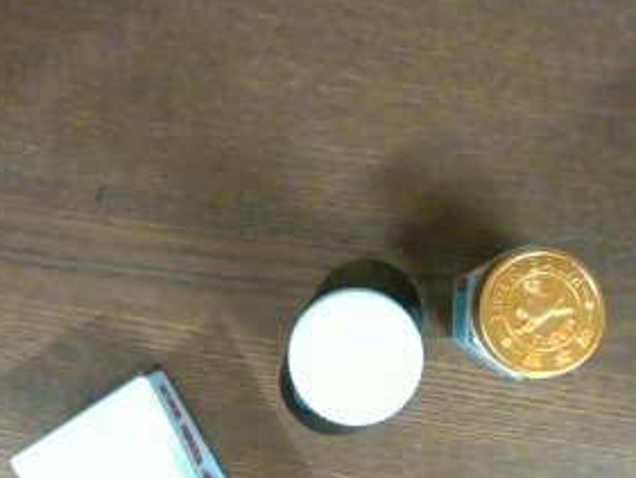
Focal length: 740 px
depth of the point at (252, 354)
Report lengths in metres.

The point at (252, 354) sits about 0.271 metres away.

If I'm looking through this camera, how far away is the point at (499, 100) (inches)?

Depth: 11.0 inches.

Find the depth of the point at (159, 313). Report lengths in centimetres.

Depth: 27.4 centimetres.

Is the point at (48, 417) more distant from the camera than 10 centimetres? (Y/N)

Y.

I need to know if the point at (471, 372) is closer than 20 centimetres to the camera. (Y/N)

N.

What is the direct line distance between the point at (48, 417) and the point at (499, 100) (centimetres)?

They're about 20.5 centimetres apart.

